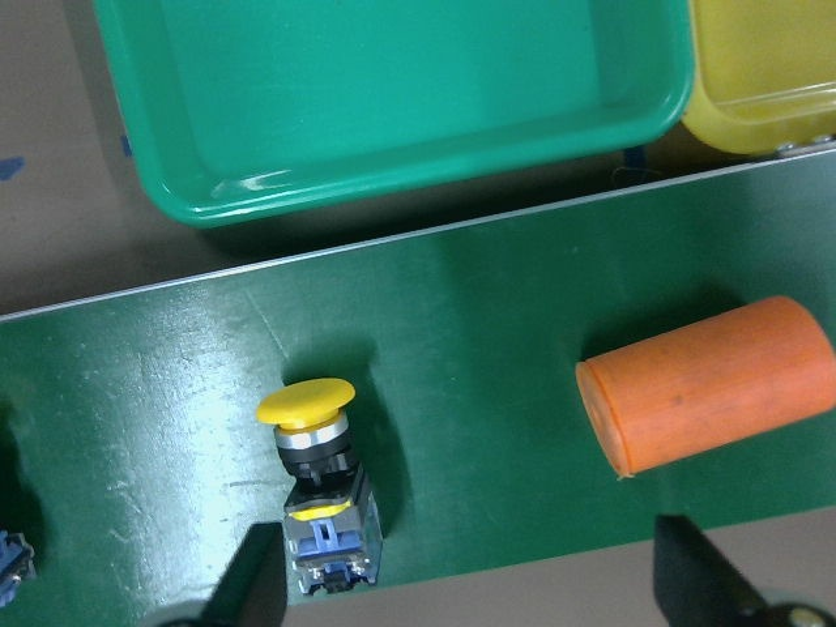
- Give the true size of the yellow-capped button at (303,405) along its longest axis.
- roughly 1.5 in
